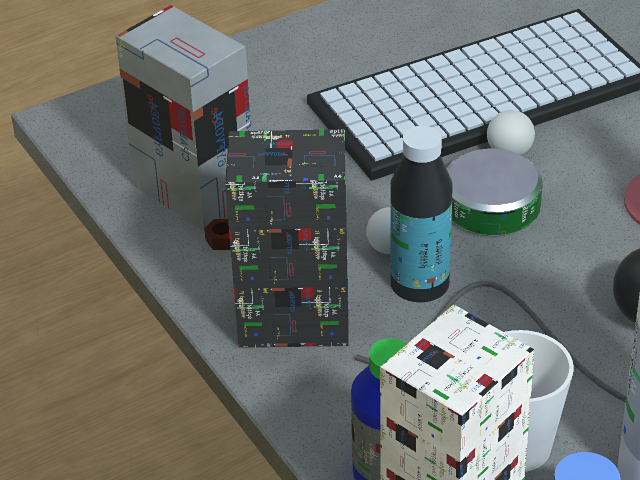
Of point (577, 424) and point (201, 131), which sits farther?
point (201, 131)

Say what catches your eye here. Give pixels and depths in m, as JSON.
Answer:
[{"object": "bottle", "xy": [420, 219], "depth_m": 1.388}, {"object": "box", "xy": [182, 110], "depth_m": 1.446}]

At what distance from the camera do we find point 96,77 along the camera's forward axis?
9.525 ft

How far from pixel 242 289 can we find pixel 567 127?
0.406 m

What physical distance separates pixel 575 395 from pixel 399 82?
0.415m

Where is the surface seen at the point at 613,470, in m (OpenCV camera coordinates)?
(0.206, 0.162, 1.233)

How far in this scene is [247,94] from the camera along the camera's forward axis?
4.849ft

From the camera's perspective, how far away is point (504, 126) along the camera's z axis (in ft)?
5.117

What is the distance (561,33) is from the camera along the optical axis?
5.586 ft

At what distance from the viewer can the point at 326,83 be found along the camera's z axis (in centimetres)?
168.0

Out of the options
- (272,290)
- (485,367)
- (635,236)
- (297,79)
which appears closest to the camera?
(485,367)

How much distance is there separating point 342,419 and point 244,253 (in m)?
0.148

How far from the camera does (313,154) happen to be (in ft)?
4.330

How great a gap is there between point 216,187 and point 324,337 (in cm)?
18.4

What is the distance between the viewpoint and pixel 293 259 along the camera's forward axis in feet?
4.427

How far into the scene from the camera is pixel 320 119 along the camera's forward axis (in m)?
1.634

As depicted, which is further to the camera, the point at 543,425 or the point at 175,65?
the point at 175,65

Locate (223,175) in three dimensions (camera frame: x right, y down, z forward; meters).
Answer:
(-0.083, -0.055, 1.505)
